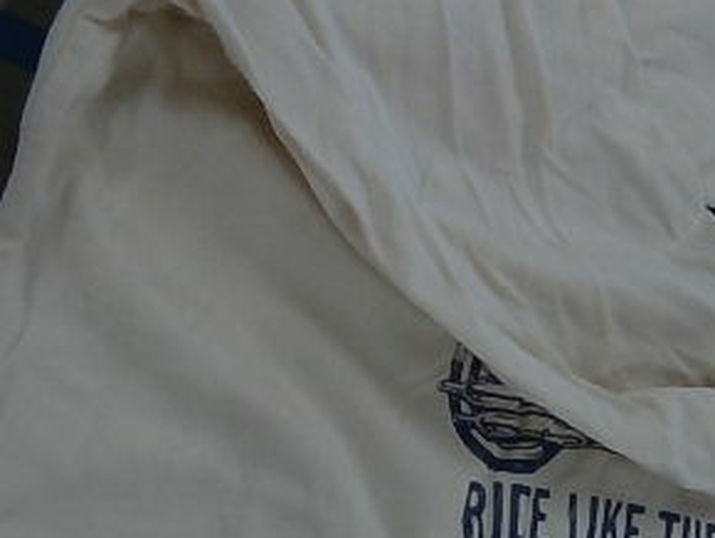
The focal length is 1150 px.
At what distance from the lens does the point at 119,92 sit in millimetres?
265

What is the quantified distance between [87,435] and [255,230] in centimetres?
6.3

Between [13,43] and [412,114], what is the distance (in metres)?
0.105

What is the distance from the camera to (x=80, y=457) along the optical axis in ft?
0.848

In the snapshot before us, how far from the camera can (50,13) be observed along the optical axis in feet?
0.862

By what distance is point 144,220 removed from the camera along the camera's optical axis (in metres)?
0.268

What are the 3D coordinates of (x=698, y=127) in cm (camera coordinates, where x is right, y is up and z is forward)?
(11.1, 4.6, 36.8)

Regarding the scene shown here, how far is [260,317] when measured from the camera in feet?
0.927

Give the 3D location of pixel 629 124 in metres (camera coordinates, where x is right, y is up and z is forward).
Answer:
(0.084, 0.045, 0.351)

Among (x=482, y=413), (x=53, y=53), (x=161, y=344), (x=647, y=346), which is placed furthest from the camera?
(x=647, y=346)

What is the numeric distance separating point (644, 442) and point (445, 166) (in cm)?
9.9

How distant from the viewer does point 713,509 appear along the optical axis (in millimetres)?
365

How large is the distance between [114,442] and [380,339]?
7.5 cm

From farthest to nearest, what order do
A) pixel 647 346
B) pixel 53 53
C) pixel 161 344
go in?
pixel 647 346 > pixel 161 344 > pixel 53 53

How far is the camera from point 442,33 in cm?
31.6

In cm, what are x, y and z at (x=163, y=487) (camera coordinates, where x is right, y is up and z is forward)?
(-4.5, -5.1, 26.8)

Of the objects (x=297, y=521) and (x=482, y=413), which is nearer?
(x=297, y=521)

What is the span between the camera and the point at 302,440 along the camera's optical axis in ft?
0.940

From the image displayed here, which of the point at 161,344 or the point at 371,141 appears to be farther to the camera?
the point at 371,141

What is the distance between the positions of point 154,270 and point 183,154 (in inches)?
1.12

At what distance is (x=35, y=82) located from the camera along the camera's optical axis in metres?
0.248

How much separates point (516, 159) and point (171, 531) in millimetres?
141
